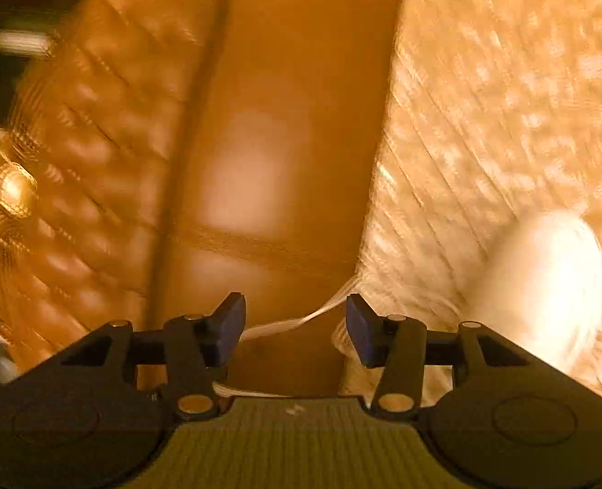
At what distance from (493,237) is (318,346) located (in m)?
0.27

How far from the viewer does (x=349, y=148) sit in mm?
425

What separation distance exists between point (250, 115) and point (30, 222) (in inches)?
16.79

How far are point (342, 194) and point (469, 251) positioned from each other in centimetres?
18.8

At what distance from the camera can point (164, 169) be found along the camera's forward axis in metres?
0.44

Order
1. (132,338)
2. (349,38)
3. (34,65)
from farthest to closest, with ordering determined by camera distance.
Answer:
(34,65), (349,38), (132,338)

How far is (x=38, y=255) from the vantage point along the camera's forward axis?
1.480 feet

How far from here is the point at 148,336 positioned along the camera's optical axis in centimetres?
8.6

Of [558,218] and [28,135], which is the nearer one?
[558,218]

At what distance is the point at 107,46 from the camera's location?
16.55 inches

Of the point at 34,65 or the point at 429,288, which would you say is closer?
the point at 429,288

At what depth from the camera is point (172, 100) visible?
1.411 ft

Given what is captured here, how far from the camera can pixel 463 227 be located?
0.30m

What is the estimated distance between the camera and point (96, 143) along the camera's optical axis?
43.4 cm

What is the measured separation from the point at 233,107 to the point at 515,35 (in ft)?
1.18

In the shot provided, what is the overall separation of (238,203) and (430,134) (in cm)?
25.2

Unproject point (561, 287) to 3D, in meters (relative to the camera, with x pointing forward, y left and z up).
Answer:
(0.163, -0.160, -0.028)

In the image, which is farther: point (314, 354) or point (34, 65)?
point (34, 65)

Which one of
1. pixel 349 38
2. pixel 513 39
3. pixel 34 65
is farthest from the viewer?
pixel 34 65

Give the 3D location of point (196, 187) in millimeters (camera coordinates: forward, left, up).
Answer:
(443, 141, 77)

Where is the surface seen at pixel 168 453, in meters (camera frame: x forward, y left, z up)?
(0.046, 0.022, -0.035)

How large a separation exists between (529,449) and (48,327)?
627mm

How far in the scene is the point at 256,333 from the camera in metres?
0.45
